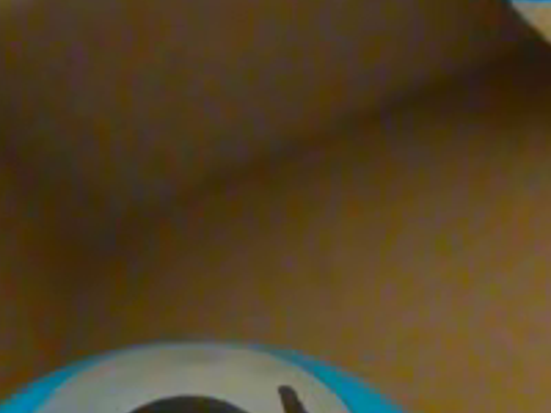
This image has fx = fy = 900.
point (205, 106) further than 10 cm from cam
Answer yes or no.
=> yes
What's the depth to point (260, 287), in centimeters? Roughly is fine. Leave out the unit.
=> 16
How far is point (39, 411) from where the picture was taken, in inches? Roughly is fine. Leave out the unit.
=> 3
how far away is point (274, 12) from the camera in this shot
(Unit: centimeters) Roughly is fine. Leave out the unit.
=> 16
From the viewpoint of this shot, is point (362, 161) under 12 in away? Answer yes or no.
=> yes
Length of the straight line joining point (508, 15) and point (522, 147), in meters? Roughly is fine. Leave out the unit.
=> 0.03
